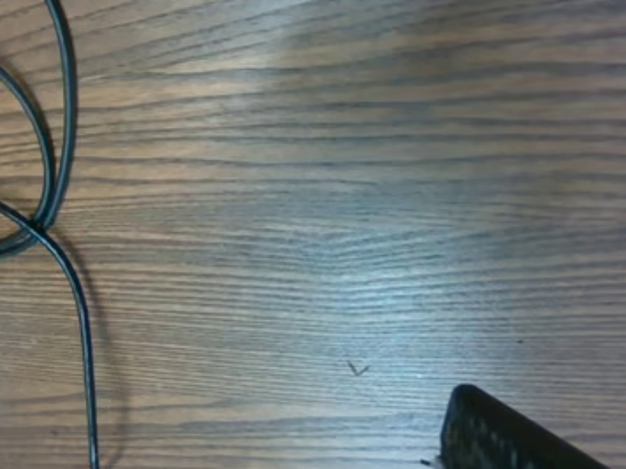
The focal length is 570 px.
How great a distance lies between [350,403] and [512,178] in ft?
0.409

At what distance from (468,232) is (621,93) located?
0.213ft

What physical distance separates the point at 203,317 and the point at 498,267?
0.416ft

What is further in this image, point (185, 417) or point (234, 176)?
point (185, 417)

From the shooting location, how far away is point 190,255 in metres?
0.247

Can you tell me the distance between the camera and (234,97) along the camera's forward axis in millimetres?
210

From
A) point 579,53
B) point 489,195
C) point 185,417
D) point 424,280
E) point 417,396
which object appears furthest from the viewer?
point 185,417

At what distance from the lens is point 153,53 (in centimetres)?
20.7

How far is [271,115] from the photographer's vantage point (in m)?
0.211

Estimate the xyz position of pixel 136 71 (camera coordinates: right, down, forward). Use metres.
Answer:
(-0.069, -0.064, 0.212)

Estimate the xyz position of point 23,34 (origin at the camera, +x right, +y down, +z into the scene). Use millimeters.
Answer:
(-117, -81, 211)

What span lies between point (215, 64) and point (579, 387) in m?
0.188

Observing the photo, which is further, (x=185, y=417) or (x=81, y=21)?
(x=185, y=417)

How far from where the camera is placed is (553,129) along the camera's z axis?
0.199 metres

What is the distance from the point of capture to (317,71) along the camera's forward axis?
0.661 feet

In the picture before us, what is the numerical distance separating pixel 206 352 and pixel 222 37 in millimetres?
148

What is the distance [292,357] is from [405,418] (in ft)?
0.185

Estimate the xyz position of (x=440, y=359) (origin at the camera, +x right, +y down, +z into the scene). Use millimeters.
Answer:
(51, 51, 249)

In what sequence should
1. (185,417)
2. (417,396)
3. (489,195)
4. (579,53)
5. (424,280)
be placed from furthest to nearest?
(185,417) → (417,396) → (424,280) → (489,195) → (579,53)

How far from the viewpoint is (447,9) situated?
0.186m

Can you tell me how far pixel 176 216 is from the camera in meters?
0.239

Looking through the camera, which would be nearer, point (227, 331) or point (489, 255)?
point (489, 255)

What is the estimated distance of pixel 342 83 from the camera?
0.202 metres
